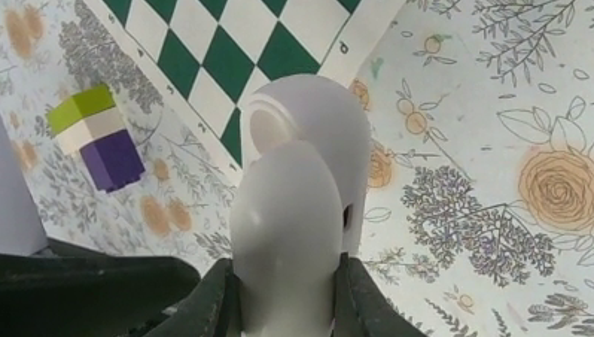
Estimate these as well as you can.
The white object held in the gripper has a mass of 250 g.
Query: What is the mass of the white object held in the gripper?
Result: 250 g
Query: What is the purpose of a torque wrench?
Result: A torque wrench is used to tighten a fastener to a specified torque.
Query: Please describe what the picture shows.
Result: A dark gripper holds a smooth, rounded white object above a floral-patterned surface, with a green and white checkered board and a small stack of toy bricks nearby.
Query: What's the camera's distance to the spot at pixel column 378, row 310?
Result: Approximately 0.107 m.
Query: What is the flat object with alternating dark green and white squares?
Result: A checkered game board
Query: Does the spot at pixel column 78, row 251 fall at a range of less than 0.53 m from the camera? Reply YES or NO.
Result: NO
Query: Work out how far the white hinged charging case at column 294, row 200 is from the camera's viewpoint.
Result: Around 0.119 m.
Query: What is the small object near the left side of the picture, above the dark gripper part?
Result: A stack of toy bricks
